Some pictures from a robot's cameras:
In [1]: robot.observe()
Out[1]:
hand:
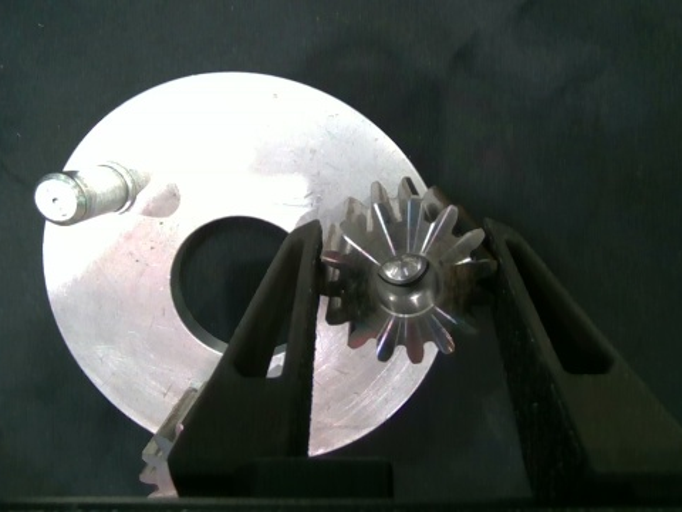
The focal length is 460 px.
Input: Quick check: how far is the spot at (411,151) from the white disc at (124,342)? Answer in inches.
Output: ~4.6 inches
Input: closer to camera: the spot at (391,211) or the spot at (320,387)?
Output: the spot at (391,211)
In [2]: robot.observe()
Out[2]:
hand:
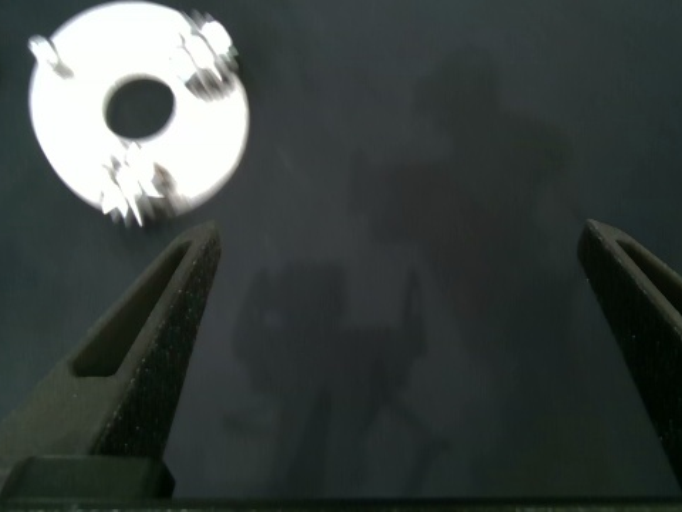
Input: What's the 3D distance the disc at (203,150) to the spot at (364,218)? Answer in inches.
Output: ~4.6 inches
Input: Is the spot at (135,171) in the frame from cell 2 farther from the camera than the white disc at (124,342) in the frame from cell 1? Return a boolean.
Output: true
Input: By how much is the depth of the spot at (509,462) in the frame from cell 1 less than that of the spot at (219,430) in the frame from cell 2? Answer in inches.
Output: 5.6 inches
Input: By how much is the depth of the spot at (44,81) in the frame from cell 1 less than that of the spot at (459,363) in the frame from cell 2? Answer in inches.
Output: 6.9 inches
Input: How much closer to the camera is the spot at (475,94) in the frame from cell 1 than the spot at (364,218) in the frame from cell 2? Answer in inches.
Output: 7.1 inches
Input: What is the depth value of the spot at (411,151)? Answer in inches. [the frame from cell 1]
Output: ~5.8 inches
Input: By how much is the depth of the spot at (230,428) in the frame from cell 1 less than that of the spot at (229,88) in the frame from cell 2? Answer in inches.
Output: 9.5 inches
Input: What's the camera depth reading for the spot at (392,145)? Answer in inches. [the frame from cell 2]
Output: ~12.7 inches
